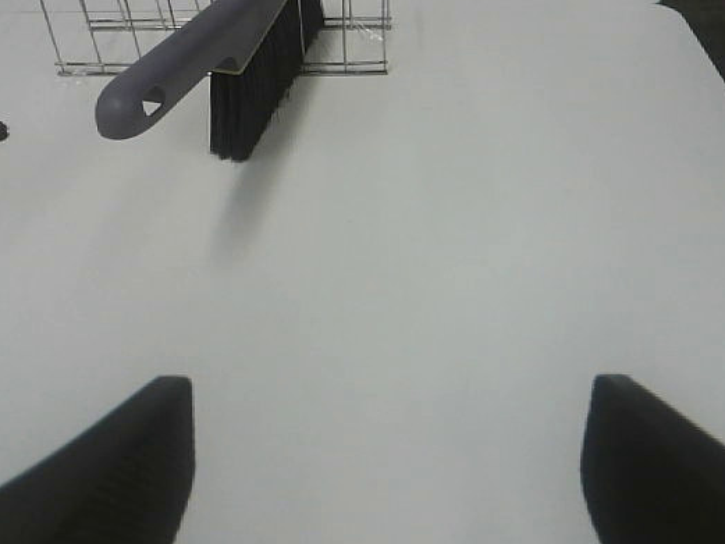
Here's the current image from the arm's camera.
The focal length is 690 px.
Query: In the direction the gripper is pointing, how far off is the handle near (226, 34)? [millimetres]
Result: 390
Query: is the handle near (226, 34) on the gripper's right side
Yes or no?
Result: no
